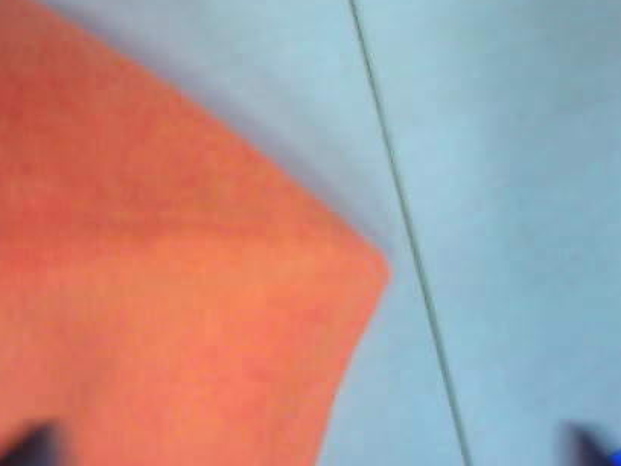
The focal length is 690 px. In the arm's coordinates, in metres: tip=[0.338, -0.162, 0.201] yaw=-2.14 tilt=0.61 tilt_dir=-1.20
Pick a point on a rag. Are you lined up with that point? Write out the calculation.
Rag: at (107, 290)
Where the gripper would land if it went straight down: (175, 247)
Error right in the image ~ -0.021 m
Error up in the image ~ -0.013 m
Image right, in the arm's axes = (cos(yaw), sin(yaw)) = (cos(-2.14), sin(-2.14)) = (-0.539, -0.842)
Image up, in the arm's axes = (-sin(yaw), cos(yaw)) = (0.842, -0.539)
Move = error right * image right + error up * image up = -0.021 * (-0.539, -0.842) + (-0.013) * (0.842, -0.539) = (0.000, 0.025) m
Goal = tip + move = (0.338, -0.162) + (0.000, 0.025) = (0.338, -0.137) m
Length of the move = sqrt(0.000**2 + 0.025**2) = 0.025 m
Lined up (within 0.02 m)? 0.025 >= 0.02, so no
